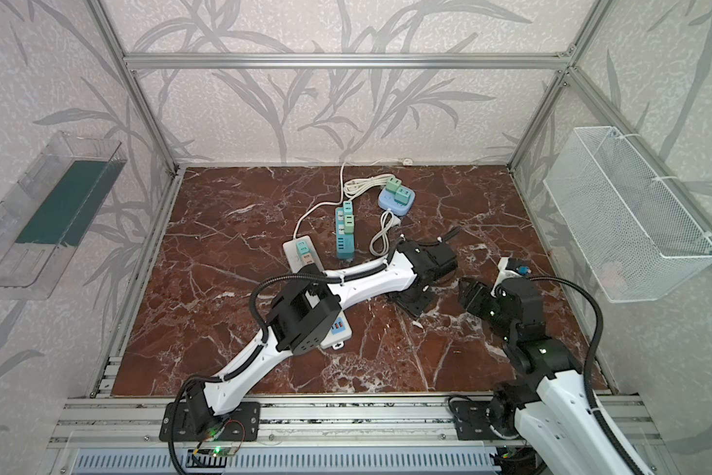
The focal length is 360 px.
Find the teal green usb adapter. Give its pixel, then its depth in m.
(402, 194), 1.075 m
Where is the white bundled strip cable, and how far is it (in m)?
(352, 187), 1.154 m
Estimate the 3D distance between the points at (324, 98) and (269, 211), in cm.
38.7
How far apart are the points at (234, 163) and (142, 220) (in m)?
0.355
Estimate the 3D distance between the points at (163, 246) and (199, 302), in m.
0.224
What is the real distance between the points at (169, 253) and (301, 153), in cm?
53.2
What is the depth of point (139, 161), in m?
1.096
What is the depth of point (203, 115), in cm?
113.5
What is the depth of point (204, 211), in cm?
113.5
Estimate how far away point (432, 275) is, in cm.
68.6
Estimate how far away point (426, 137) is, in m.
1.217
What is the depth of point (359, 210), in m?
1.128
